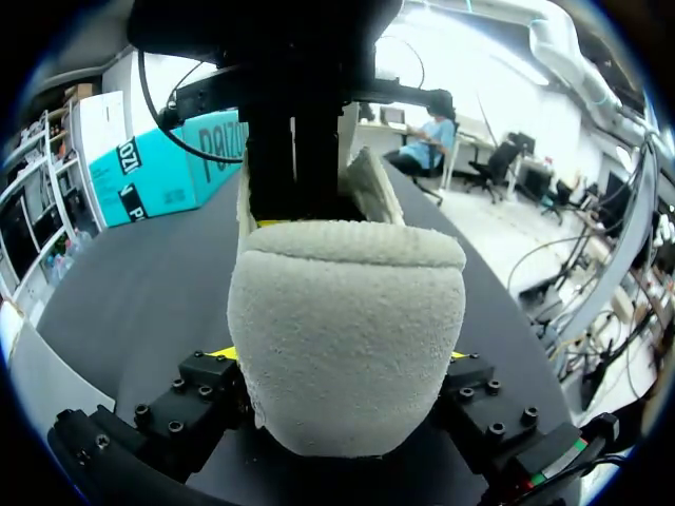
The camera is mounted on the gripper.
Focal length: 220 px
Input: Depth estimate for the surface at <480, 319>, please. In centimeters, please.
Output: 15.8
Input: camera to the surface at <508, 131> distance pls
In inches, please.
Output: 99.1
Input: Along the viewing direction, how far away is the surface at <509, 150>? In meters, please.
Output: 1.951
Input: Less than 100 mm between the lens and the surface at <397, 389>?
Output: yep
